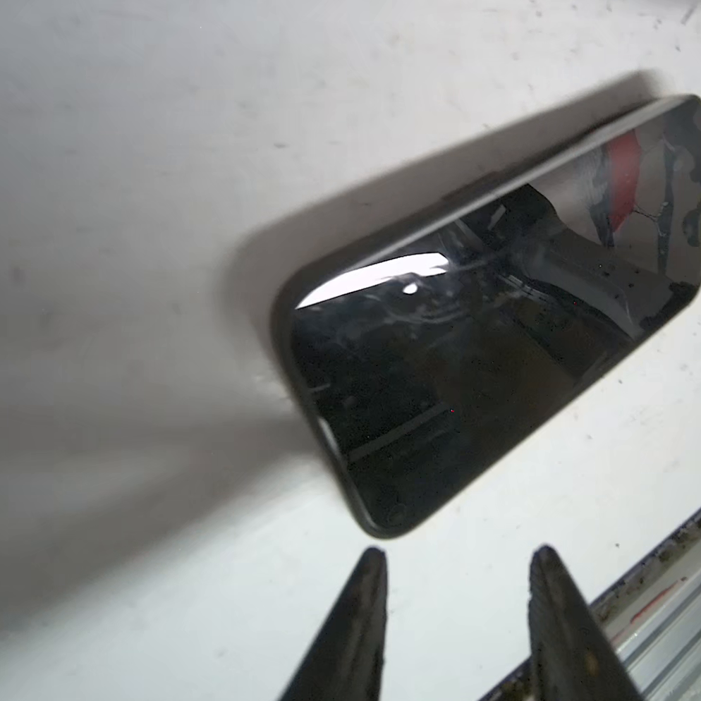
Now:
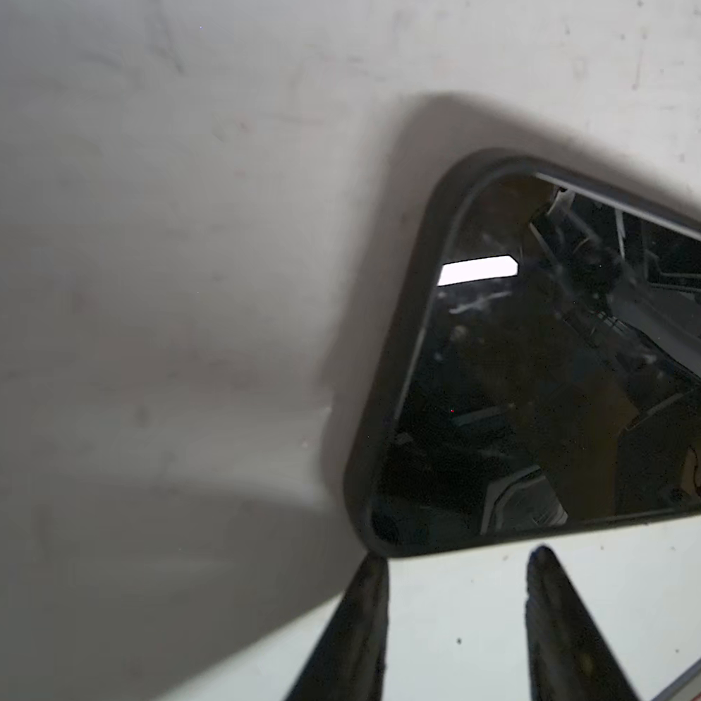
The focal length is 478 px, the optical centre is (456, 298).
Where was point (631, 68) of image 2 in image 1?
out of view
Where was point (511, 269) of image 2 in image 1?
moved
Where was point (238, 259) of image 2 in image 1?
[93, 141]
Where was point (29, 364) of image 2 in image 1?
out of view
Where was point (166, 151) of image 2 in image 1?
[10, 42]
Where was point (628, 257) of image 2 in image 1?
moved
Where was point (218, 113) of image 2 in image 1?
[53, 10]
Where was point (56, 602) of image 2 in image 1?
out of view
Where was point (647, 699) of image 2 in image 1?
[596, 596]
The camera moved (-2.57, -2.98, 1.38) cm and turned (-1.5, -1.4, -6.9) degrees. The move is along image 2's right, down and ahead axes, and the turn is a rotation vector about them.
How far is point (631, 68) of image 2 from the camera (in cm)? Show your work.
In image 1: out of view, so can't triangulate
Depth ≈ 9.4 cm
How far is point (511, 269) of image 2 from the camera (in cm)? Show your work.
In image 1: it moved, so can't triangulate
Depth ≈ 8.7 cm
